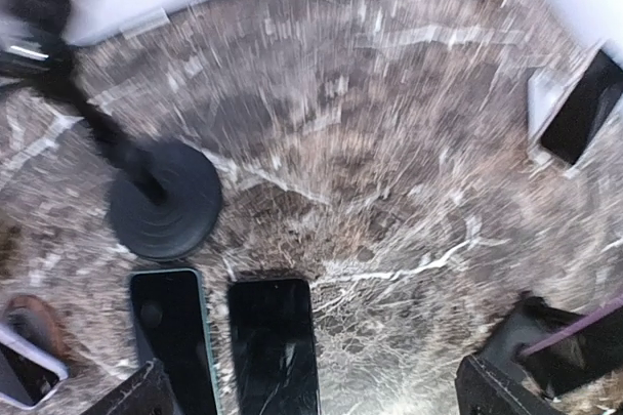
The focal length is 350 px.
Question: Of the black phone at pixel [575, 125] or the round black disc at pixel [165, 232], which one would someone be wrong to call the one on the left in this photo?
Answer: the black phone

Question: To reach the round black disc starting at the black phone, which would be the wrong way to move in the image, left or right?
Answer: right

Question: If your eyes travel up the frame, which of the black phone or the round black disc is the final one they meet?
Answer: the black phone

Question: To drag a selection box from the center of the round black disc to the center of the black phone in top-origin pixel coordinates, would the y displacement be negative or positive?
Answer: negative

